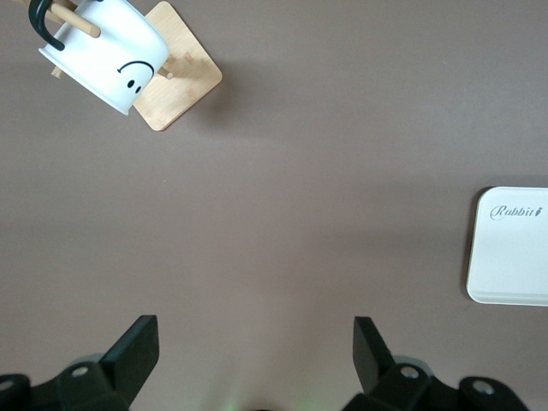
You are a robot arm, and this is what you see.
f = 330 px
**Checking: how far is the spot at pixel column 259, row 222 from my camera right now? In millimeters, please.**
The camera is 627 mm from the spot at pixel column 259, row 222.

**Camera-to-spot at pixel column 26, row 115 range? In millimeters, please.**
Close to 616 mm.

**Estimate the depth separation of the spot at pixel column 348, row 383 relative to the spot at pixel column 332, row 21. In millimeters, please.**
The spot at pixel column 348, row 383 is farther by 125 mm.

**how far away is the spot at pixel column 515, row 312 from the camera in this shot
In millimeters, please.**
628 mm, roughly.

